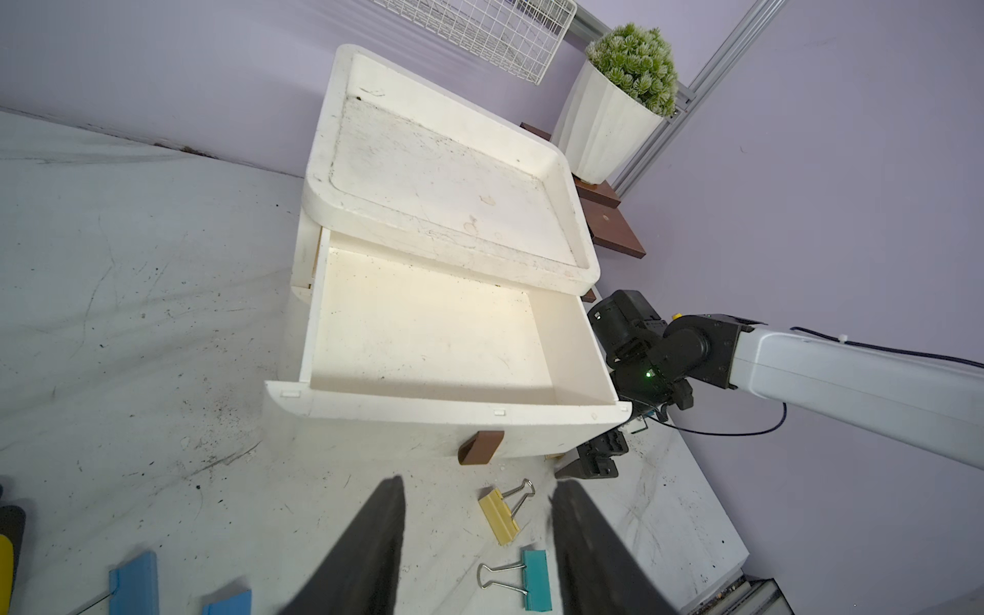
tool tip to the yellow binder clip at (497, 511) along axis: 19.7 centimetres
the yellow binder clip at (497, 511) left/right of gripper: right
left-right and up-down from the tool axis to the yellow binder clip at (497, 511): 1.5 centimetres right, 30.2 centimetres down
